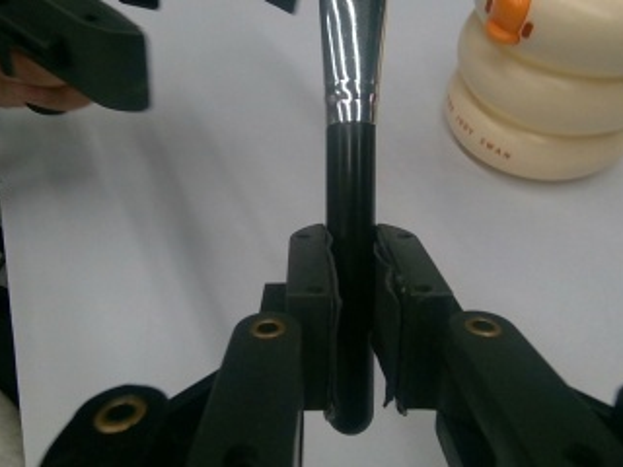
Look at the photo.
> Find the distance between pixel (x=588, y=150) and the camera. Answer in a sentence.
The camera is separated from pixel (x=588, y=150) by 206mm.
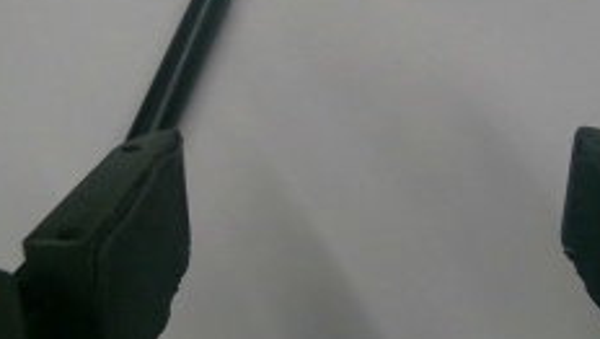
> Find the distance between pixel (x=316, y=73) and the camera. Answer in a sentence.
The camera is separated from pixel (x=316, y=73) by 177mm.
